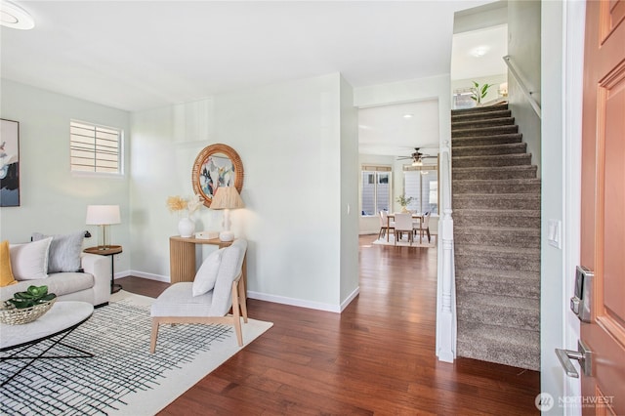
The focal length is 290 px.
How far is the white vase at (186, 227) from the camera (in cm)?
398.4
